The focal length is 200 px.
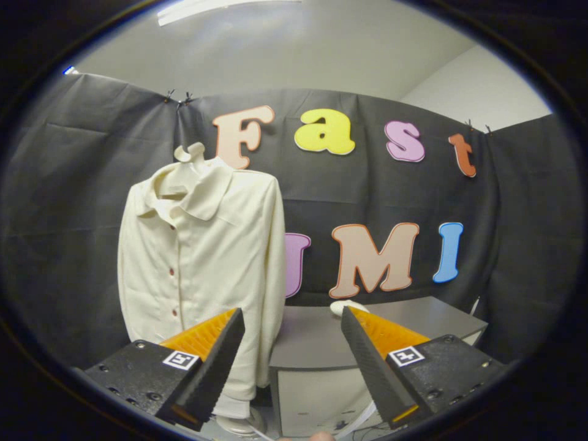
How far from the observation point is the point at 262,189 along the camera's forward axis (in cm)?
36.5

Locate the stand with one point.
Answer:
(237, 422)

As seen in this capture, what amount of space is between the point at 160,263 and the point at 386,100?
3.777ft

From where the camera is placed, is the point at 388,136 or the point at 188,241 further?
the point at 388,136

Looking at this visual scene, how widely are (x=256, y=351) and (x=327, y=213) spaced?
548 millimetres

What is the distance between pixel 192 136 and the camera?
0.754 meters

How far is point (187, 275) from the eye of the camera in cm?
33.1

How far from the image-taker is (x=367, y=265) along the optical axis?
685mm

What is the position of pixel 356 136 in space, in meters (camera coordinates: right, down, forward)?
(0.251, -0.396, 0.725)

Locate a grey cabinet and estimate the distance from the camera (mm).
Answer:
(323, 349), 328 mm

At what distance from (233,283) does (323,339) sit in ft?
0.823

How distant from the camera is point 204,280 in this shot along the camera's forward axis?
0.328 meters

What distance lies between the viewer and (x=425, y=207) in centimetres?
69.5

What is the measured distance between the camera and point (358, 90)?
4.871 ft

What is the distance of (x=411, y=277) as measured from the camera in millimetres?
679

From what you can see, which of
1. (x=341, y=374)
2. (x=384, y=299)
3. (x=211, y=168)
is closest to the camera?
(x=341, y=374)

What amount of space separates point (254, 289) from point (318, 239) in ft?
1.341

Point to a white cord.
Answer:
(356, 422)

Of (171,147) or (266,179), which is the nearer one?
(266,179)

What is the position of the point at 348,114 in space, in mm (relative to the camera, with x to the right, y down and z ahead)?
(232, -533, 737)

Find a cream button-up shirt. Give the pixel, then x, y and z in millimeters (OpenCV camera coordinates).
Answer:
(203, 257), at (-165, 76, 335)
